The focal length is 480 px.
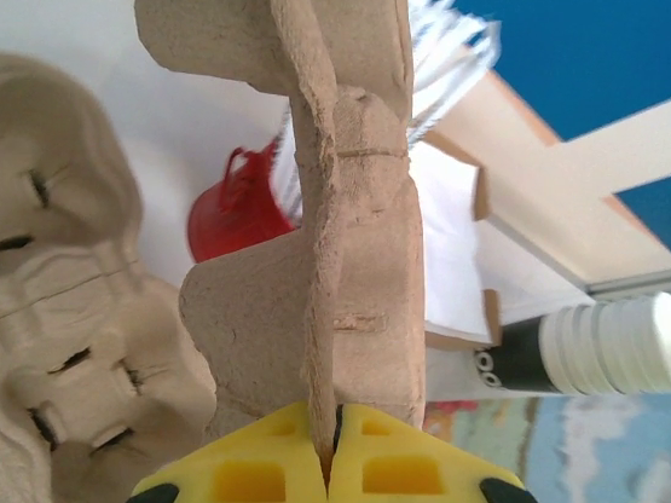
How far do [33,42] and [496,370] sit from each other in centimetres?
49.2

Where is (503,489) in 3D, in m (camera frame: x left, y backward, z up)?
(-0.022, -0.061, -0.031)

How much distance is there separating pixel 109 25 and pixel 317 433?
37.3 centimetres

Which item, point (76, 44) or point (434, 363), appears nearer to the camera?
point (76, 44)

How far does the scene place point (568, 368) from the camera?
43.8cm

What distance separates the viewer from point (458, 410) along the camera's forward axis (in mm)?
433

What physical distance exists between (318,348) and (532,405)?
35.6 centimetres

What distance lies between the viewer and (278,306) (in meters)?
0.10

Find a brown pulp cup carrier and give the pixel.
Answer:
[340,206]

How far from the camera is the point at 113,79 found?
0.34 meters

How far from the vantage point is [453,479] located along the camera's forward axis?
0.06 m

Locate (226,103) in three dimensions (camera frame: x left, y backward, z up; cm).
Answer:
(9.2, -40.0, 12.5)

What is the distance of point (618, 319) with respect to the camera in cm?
41.3

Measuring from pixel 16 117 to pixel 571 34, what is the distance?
42.1 cm

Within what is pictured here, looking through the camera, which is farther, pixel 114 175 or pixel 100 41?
pixel 100 41

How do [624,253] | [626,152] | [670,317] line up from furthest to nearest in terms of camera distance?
[624,253] > [626,152] > [670,317]

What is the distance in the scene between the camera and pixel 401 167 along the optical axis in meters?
0.12

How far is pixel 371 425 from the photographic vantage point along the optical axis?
3.19 inches
